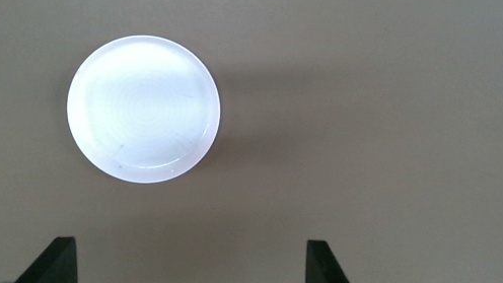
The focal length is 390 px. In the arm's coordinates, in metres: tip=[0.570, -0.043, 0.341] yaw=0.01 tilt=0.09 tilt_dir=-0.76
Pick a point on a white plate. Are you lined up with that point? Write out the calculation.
White plate: pixel (142, 99)
Where the gripper would land: (191, 106)
Gap right in the picture ~ -0.060 m
Gap up in the picture ~ 0.010 m
Picture right, in the arm's axes = (cos(yaw), sin(yaw)) = (cos(0.01), sin(0.01)) = (1.000, 0.010)
Picture up, in the arm's axes = (-sin(yaw), cos(yaw)) = (-0.010, 1.000)
Move = gap right * picture right + gap up * picture up = -0.060 * (1.000, 0.010) + 0.010 * (-0.010, 1.000) = (-0.060, 0.009) m
New position = tip + move = (0.570, -0.043) + (-0.060, 0.009) = (0.510, -0.034) m
Distance to move = sqrt((-0.060)**2 + 0.009**2) = 0.061 m
Lined up (within 0.02 m)? 0.061 >= 0.02, so no
